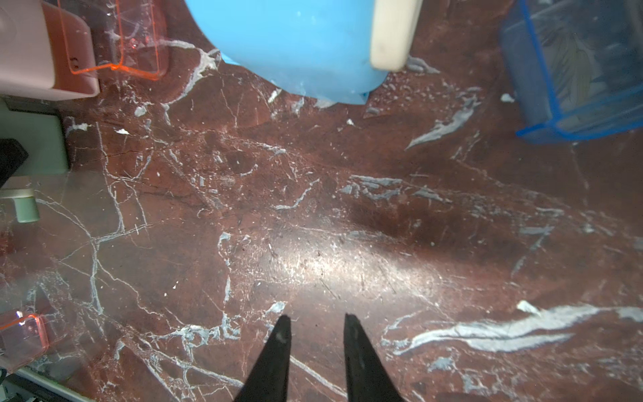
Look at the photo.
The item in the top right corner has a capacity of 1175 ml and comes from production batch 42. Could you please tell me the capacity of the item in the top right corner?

Its capacity is 1175 ml.

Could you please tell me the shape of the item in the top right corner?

It looks boxy, with straight edges and a corner.

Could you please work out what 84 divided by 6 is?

84 divided by 6 is 14.

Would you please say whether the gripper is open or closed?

It is open.

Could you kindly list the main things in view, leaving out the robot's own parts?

Blue, pink and green plastic items, clear containers with coloured edges, veined surface

According to the camera on the gripper, do we move up or down to point at the blue tray at pixel <574, 68>?

up

Quick check: fingertips to the blue tray at pixel <574, 68>, along the approach axis, how far?

4.9 cm

